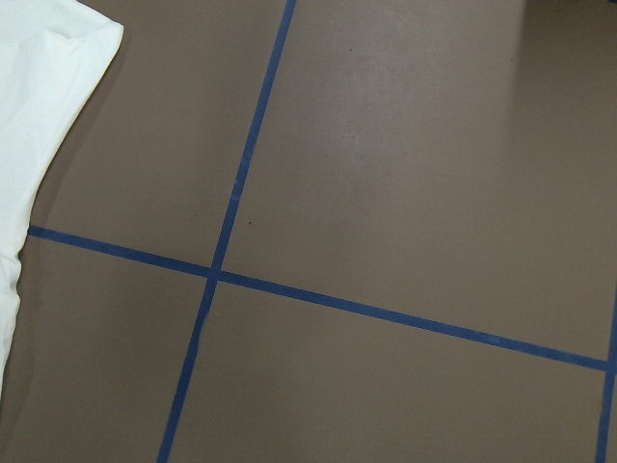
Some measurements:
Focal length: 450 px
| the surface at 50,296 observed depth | 420 millimeters |
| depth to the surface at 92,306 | 420 millimeters |
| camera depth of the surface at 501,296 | 443 millimeters |
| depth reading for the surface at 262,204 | 445 millimeters |
